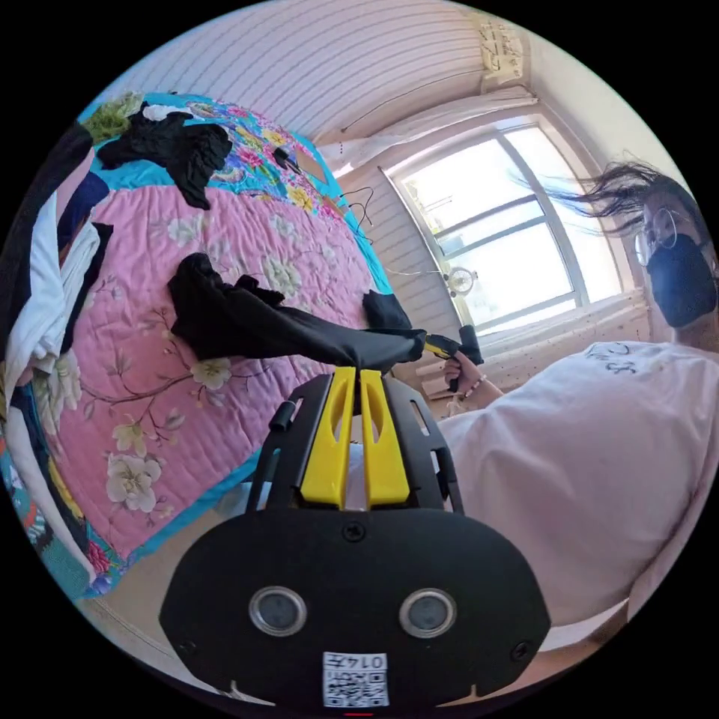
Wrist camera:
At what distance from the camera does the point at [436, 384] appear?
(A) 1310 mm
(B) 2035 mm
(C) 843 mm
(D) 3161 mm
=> (B)
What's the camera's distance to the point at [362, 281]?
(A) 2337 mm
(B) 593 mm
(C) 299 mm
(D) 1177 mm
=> (D)
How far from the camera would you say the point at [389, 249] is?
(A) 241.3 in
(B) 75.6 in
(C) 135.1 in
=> (B)
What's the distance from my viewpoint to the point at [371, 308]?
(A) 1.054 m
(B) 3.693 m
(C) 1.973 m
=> (A)
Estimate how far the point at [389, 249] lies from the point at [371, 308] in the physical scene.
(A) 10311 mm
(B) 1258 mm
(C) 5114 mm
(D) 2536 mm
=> (B)
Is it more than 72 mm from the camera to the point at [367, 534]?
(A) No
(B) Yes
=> (A)
